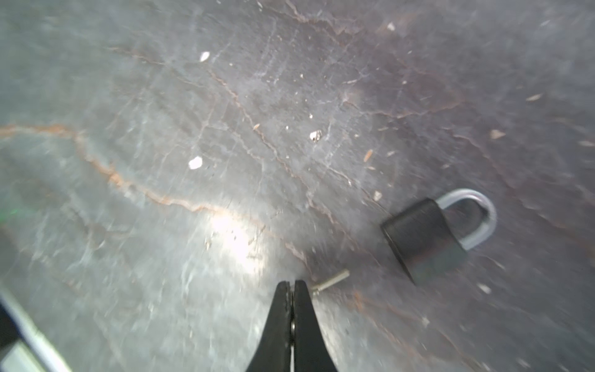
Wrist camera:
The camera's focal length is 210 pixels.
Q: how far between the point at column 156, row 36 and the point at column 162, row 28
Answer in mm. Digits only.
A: 6
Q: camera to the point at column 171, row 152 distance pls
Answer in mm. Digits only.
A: 127
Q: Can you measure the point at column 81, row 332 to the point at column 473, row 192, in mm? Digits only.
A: 245
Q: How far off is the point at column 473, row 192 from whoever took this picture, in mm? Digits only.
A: 106
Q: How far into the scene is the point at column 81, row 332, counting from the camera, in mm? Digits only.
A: 134
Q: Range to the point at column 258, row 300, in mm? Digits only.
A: 122
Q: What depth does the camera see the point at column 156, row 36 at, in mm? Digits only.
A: 128
